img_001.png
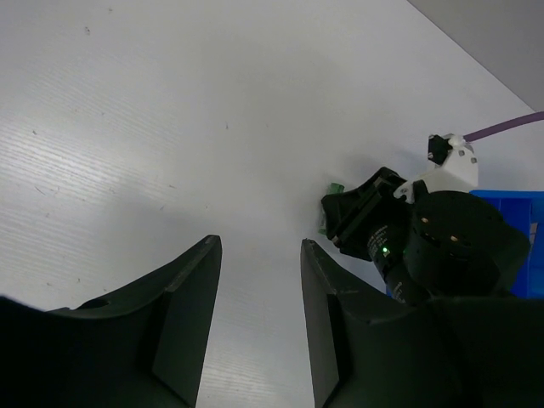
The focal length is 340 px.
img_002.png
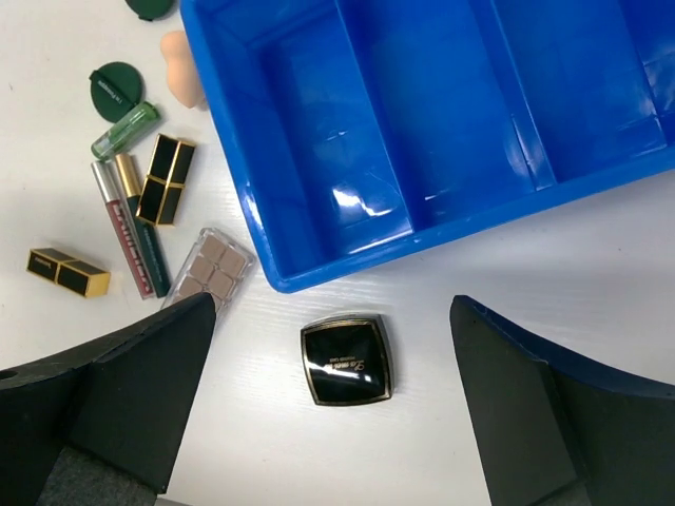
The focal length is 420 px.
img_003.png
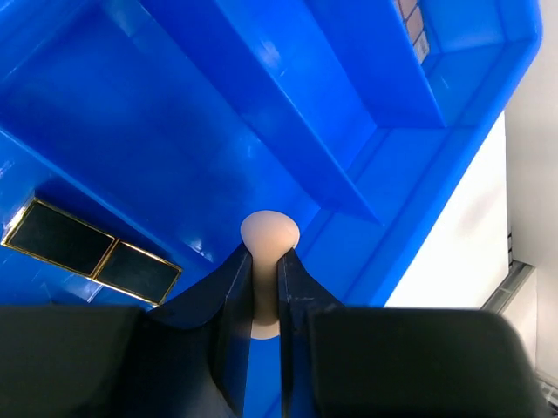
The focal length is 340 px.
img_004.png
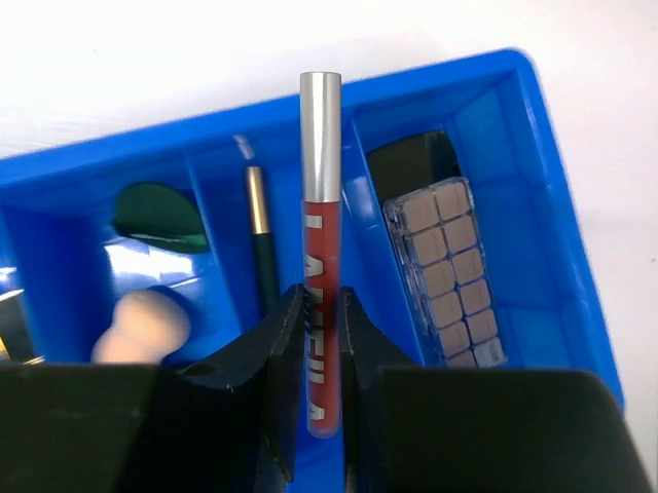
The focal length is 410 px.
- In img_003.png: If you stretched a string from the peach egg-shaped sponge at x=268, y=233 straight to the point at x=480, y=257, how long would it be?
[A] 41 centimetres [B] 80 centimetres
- A
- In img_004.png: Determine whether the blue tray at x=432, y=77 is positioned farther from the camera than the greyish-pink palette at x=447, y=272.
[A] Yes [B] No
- B
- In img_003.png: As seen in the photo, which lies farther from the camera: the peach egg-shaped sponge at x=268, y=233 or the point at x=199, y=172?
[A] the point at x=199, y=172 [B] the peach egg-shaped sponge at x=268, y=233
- A
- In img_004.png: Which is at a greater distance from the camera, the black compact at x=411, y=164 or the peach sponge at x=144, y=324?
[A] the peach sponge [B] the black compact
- B
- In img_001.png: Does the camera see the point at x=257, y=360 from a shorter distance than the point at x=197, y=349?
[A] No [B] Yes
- A
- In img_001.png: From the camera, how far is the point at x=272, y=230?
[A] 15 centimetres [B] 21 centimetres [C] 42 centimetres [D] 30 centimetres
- C
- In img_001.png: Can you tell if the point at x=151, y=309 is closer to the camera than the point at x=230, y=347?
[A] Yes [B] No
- A
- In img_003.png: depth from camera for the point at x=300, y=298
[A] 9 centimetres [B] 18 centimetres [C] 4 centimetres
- A
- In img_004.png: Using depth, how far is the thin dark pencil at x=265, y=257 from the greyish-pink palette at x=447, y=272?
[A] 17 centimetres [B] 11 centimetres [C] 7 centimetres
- B
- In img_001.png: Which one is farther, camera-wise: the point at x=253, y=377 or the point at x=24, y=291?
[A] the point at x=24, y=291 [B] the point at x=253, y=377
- B
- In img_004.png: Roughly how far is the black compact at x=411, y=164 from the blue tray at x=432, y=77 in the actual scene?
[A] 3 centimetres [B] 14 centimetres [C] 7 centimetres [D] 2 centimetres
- C
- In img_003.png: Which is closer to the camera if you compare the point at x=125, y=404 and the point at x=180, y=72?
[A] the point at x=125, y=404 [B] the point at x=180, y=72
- A
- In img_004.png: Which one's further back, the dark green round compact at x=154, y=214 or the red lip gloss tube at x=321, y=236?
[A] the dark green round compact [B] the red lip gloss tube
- A
